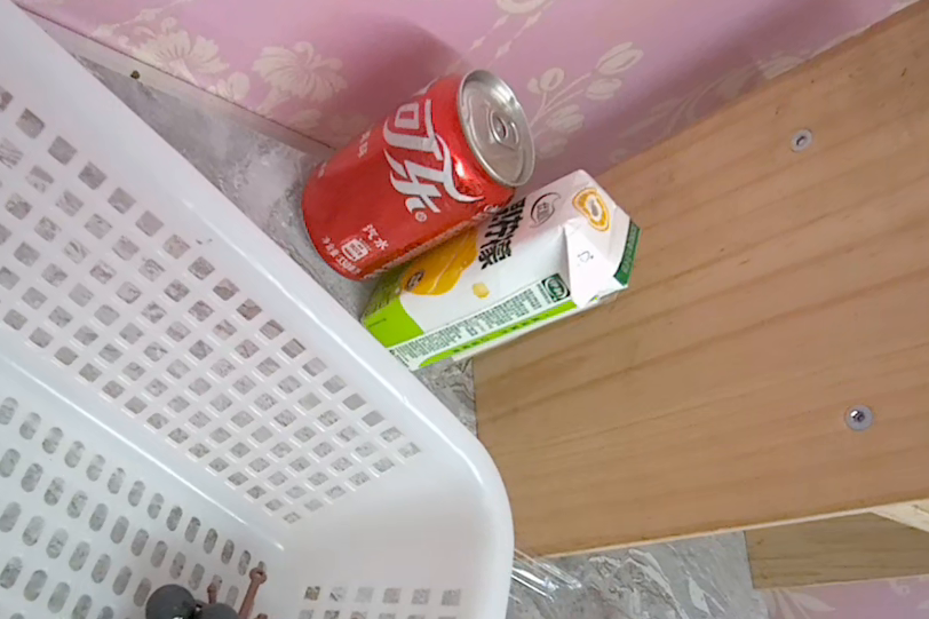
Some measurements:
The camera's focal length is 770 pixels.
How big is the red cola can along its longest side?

121 mm

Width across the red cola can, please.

60 mm

